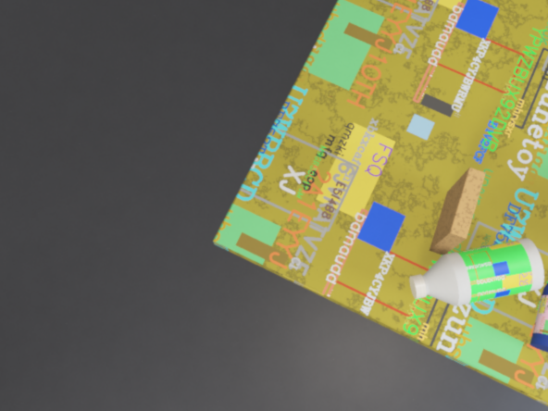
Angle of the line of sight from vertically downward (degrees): 14°
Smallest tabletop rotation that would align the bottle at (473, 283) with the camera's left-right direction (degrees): 11°
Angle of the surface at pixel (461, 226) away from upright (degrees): 90°
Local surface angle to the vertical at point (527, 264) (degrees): 86°
